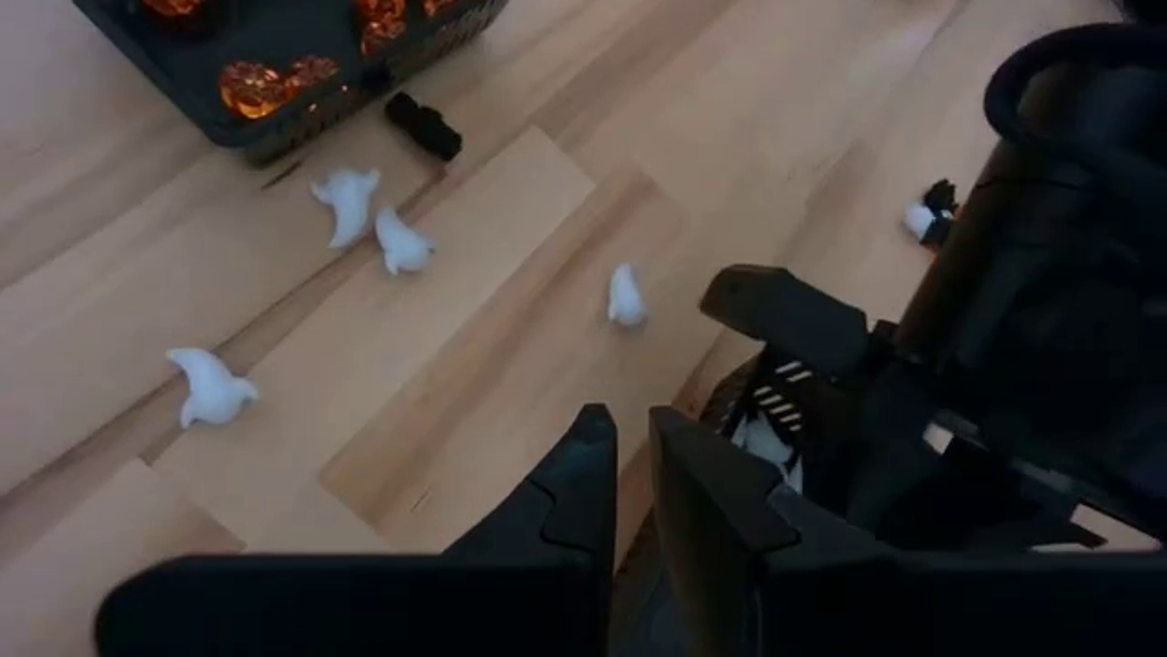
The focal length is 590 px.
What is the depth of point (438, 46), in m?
0.24
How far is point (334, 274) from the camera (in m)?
0.23
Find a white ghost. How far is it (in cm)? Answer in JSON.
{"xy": [221, 391], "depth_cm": 19.9}
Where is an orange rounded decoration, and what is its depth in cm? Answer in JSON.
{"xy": [252, 92], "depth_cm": 22.2}
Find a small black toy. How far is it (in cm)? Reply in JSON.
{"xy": [414, 117], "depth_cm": 24.5}
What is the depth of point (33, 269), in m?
0.19
